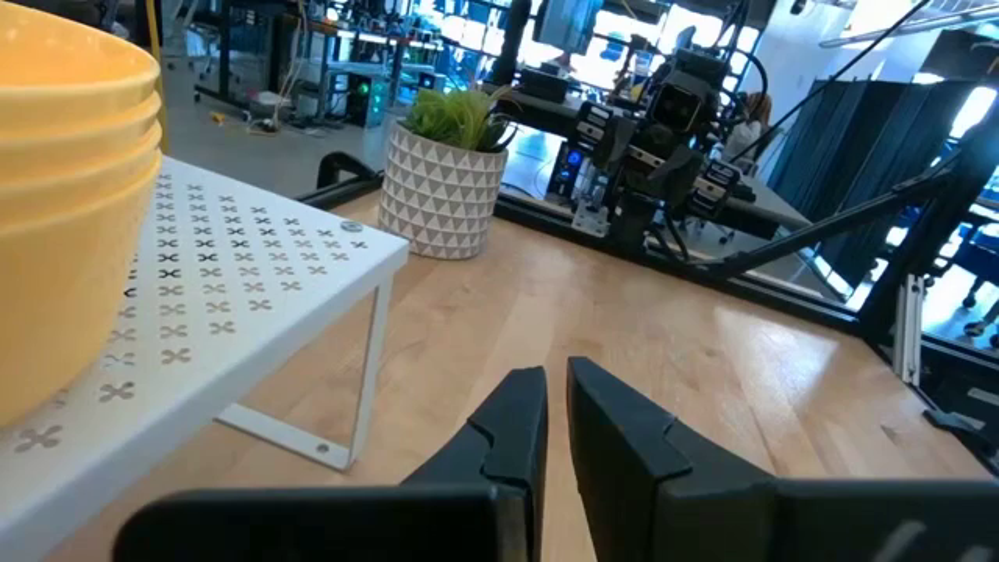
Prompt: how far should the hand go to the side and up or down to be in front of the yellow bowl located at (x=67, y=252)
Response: Left: 3.5 inches / up: 1.2 inches

